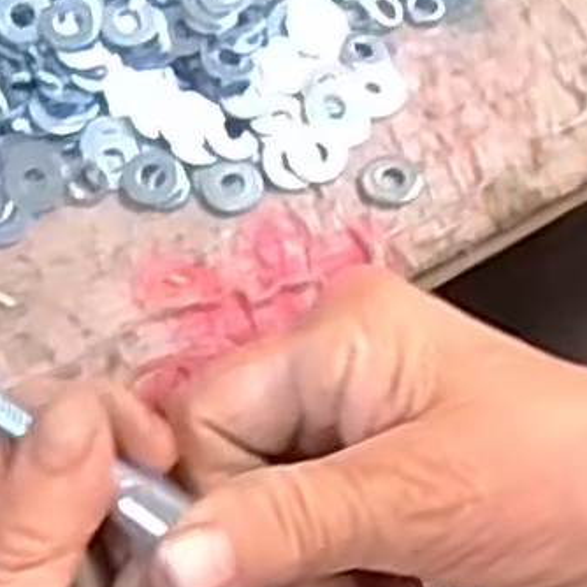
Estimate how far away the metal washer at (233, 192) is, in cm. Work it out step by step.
Edge pixels: (195, 188), (264, 188)
Actual size: about 2.2 cm
Apparent size = 264 - 195 = 69 px
Focal length: about 1180 px
Distance = focal length * actual size / apparent size = 1180 * 2.2 / 69 = 37.6 cm
